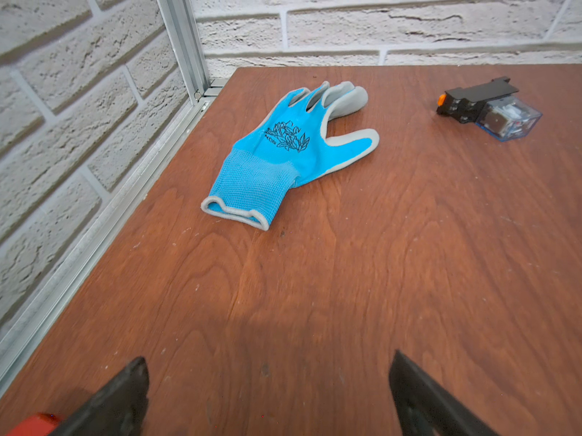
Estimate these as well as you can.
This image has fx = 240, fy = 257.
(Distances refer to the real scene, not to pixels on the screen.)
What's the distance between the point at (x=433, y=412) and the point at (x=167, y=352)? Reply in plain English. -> It's about 5.7 in.
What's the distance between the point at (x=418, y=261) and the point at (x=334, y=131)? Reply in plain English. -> It's about 6.4 in.
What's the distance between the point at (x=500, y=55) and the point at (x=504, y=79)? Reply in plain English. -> It's about 4.6 in.
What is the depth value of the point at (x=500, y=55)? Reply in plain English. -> Roughly 14.1 in from the viewpoint.
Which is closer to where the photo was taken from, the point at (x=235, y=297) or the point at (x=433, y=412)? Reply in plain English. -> Going with the point at (x=433, y=412).
